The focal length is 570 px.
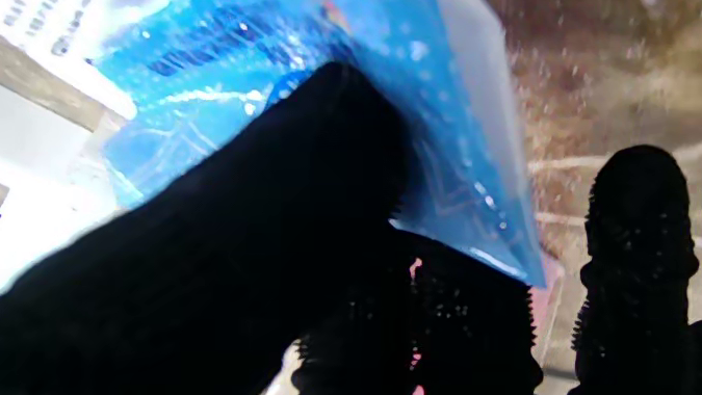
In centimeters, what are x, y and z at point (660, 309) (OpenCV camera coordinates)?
(5.4, 1.9, 9.0)

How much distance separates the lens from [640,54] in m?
0.096

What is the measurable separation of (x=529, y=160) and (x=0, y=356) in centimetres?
12.2

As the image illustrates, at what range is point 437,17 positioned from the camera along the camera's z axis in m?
0.080

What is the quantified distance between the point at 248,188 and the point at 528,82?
70 mm

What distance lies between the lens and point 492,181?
8.8 centimetres

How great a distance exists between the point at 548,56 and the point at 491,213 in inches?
1.46

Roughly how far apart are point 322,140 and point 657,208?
58 mm

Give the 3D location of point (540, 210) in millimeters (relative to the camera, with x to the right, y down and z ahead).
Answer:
(61, 4, 174)

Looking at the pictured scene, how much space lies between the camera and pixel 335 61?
90mm

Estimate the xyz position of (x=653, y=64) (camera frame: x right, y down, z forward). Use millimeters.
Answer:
(55, -24, 97)

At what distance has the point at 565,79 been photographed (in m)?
0.110

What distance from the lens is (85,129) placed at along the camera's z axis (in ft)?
0.857

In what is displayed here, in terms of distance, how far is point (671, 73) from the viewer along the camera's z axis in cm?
9.7

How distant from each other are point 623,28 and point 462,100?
0.034 m

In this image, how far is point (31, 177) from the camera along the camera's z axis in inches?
10.33

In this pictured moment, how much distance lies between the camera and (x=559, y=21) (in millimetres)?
97
